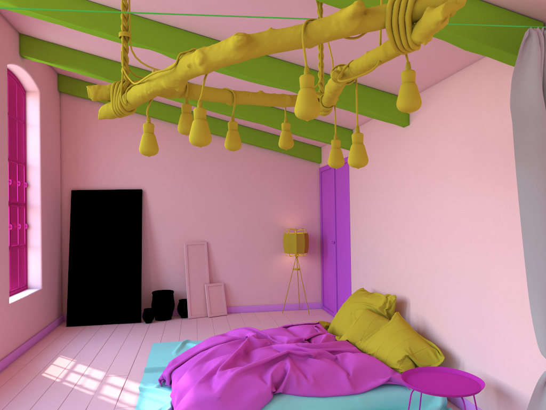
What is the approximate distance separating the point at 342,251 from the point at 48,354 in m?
4.37

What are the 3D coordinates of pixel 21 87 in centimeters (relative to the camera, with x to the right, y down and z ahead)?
(-359, -175, 674)

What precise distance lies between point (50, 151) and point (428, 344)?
243 inches

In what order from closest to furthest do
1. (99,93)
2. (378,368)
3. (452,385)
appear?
1. (99,93)
2. (452,385)
3. (378,368)

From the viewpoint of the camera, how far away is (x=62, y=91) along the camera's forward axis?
786 centimetres

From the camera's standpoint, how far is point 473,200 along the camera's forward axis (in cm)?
390

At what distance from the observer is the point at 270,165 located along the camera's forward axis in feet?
28.0

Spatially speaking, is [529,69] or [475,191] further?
[475,191]

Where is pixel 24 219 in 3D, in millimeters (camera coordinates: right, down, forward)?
(-3581, 133, 6823)

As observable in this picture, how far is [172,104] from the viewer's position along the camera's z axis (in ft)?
26.4

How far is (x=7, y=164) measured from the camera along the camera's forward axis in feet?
18.6

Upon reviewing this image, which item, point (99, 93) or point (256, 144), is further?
point (256, 144)

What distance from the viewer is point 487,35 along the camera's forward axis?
2998mm

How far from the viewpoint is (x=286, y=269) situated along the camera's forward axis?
8562mm

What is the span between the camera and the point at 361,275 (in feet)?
21.6

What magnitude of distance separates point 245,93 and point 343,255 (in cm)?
497

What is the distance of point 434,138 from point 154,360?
4.02 m

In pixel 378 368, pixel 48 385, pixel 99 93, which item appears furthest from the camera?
pixel 48 385

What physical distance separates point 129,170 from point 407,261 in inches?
200

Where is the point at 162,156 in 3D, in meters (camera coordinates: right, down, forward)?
(-1.92, -0.93, 8.23)

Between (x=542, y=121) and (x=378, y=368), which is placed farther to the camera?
(x=378, y=368)

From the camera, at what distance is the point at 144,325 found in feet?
24.7

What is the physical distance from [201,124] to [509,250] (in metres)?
2.56
